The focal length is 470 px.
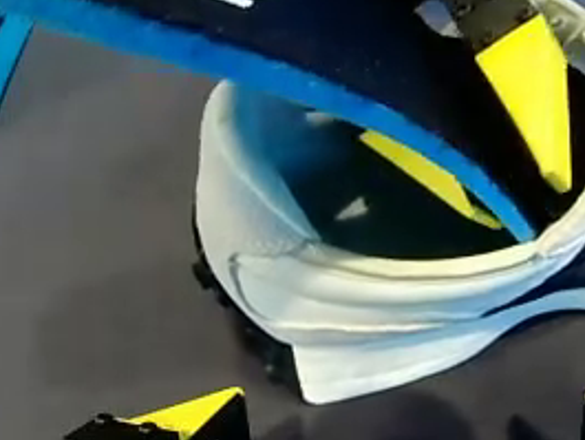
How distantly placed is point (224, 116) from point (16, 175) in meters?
0.271

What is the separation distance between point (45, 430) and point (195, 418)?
161mm

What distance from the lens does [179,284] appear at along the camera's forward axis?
228mm

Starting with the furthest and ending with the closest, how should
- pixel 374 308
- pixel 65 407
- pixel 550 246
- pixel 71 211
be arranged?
pixel 71 211
pixel 65 407
pixel 374 308
pixel 550 246

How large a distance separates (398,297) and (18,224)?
265 mm

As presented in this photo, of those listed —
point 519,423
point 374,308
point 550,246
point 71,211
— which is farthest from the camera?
point 71,211

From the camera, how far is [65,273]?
246 mm

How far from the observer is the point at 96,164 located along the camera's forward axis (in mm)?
289

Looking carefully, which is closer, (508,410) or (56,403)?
(508,410)

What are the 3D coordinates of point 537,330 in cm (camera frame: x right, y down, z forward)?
(10.3, 4.9, 17.7)

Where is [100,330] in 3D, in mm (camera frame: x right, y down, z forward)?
(-101, 54, 222)

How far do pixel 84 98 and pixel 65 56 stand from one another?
0.092 m

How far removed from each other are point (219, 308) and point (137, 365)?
5.0 cm

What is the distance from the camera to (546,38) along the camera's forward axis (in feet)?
0.328

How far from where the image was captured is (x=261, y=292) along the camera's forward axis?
13.6cm

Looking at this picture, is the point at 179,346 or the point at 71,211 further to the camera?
the point at 71,211

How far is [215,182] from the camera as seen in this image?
0.401 feet

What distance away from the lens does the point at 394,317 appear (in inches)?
5.31

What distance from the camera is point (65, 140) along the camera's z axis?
1.027ft

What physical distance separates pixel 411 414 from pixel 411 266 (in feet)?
0.279

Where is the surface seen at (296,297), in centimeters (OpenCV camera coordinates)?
(0.1, 2.2, 13.3)

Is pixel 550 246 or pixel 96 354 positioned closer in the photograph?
pixel 550 246

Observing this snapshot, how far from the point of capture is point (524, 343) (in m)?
0.175
